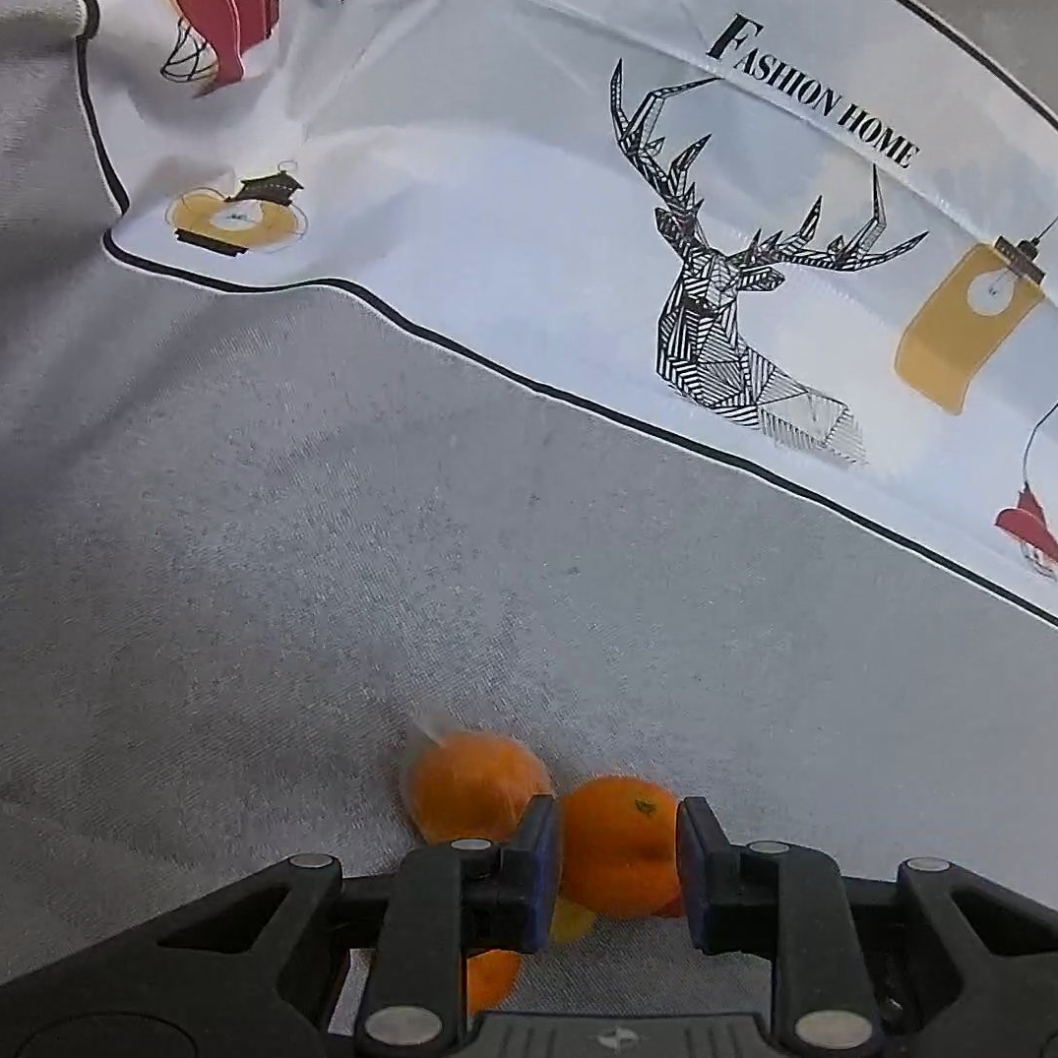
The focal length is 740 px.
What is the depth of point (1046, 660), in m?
0.379
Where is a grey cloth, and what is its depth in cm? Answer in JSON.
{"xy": [180, 544], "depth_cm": 19.1}
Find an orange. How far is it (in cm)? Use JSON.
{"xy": [470, 784], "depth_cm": 17.9}
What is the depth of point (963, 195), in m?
0.322
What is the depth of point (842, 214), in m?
0.343
